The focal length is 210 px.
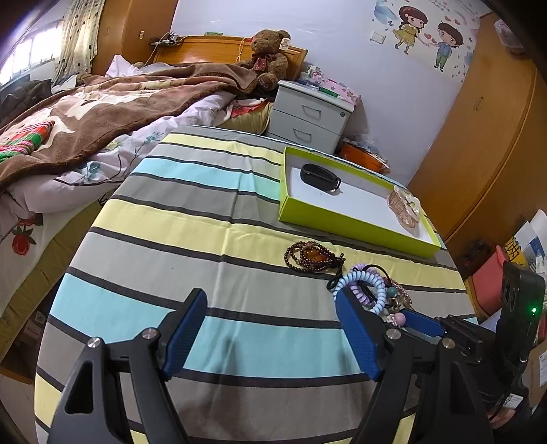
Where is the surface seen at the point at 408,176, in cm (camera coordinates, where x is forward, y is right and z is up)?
(127.4, 101.9, 43.2)

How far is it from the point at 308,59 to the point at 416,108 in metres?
0.806

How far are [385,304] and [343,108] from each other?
0.961m

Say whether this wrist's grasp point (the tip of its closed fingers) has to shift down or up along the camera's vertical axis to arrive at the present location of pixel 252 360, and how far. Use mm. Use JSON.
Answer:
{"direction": "down", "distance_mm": 55}

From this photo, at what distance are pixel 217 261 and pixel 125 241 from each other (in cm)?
9.3

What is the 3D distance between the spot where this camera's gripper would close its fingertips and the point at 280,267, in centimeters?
6.6

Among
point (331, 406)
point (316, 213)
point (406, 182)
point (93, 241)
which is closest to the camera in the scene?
point (331, 406)

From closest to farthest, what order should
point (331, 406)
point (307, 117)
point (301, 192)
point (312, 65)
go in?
point (331, 406) → point (301, 192) → point (307, 117) → point (312, 65)

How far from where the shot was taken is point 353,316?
0.088 meters

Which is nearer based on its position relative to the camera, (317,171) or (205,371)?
(205,371)

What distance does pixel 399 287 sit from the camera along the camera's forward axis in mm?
202

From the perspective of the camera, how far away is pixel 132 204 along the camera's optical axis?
194 millimetres

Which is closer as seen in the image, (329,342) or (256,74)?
(329,342)

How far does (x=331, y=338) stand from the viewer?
158 millimetres

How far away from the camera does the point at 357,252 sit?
0.240 metres

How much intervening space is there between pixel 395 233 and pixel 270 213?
0.535 ft

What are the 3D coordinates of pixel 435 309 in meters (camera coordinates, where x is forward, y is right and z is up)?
(0.209, 0.226, -0.103)

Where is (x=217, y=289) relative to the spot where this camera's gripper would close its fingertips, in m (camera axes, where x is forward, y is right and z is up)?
(0.033, -0.042, -0.009)

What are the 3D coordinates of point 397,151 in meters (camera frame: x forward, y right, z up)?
(1.204, 0.893, 0.590)

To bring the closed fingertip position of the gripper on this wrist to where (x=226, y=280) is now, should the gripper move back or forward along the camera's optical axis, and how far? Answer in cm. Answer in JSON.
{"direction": "forward", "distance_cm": 4.1}

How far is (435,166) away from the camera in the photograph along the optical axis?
0.907m

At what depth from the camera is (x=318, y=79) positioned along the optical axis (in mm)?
1003

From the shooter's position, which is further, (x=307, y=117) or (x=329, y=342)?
(x=307, y=117)

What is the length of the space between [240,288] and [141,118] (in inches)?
23.06

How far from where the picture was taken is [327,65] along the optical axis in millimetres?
1035

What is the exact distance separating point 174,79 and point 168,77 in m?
0.154

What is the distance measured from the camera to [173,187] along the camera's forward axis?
230mm
